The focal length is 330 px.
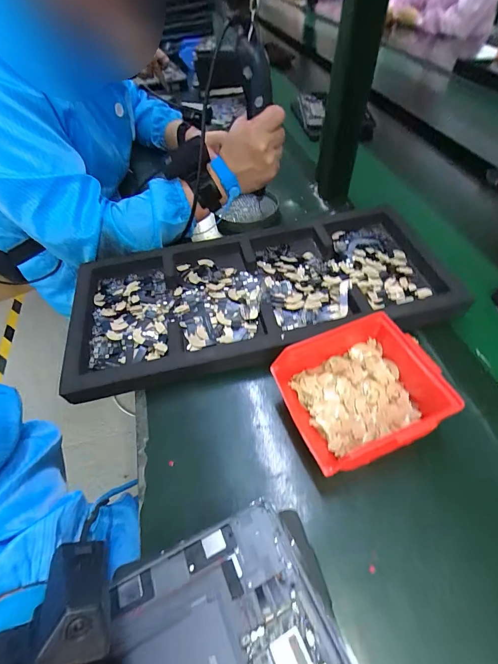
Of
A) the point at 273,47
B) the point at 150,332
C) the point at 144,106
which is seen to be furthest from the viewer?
the point at 273,47

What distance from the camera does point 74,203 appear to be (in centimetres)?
45.5

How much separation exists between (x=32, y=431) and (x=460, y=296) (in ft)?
1.590

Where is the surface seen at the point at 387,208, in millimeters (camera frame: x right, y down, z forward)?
(219, -194, 517)

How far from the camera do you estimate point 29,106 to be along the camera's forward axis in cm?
41.9

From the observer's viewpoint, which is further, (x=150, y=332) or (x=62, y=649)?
(x=150, y=332)

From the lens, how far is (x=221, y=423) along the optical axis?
35.3 cm

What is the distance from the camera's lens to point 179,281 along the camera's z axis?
1.554 feet

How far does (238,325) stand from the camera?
41.7 cm

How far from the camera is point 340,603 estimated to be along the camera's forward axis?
260mm

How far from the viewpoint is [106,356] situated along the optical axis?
400 millimetres

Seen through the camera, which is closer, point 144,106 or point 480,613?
point 480,613

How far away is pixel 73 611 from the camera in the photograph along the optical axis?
0.160m

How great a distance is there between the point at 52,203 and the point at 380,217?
0.471m

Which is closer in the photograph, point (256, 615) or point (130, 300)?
point (256, 615)

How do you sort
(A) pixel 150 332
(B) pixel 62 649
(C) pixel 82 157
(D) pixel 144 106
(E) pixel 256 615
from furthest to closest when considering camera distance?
(D) pixel 144 106
(C) pixel 82 157
(A) pixel 150 332
(E) pixel 256 615
(B) pixel 62 649

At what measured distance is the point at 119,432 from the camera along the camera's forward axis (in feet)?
3.591

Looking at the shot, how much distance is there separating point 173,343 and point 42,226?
0.247m

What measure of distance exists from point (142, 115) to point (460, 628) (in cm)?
97.9

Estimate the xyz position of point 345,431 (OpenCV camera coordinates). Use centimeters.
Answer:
(9.5, 9.8, 32.3)

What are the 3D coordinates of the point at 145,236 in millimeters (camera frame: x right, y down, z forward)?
(-152, -140, 486)

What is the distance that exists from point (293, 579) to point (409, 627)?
10.2 cm

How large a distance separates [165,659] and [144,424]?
0.625 feet
